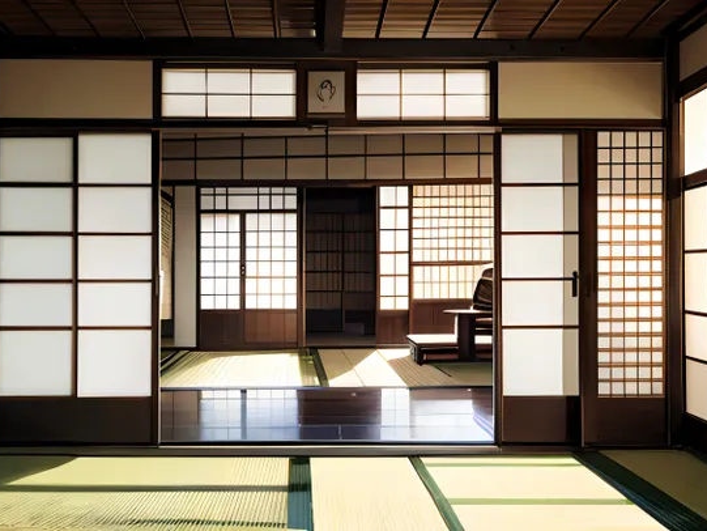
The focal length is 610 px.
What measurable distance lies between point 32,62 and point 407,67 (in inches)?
90.6

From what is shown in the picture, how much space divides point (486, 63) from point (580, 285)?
1.48 m

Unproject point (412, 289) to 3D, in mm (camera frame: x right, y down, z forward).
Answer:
(785, 325, 8267)

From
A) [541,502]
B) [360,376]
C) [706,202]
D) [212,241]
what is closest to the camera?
[541,502]

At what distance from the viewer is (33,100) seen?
3634 mm

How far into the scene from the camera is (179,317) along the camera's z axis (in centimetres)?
791

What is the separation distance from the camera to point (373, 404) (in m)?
4.77

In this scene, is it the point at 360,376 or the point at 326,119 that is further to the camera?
the point at 360,376

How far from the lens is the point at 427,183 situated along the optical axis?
318 inches

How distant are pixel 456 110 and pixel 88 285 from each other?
99.6 inches

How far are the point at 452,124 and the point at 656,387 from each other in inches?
80.1

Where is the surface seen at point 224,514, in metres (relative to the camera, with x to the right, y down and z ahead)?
(-0.55, 1.06, 2.58)

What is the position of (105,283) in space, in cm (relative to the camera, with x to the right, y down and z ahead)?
(-153, 11, 371)

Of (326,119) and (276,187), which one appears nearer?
(326,119)

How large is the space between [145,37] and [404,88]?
1.61 metres

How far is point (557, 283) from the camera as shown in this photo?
385cm

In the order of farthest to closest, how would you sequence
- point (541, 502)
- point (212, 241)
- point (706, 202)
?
point (212, 241) > point (706, 202) > point (541, 502)

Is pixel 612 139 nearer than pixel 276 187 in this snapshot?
Yes

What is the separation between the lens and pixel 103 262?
370cm

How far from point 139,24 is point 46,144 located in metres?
0.94

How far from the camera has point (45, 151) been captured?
3.66 m

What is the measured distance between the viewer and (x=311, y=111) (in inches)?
148

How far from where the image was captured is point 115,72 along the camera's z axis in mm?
3659
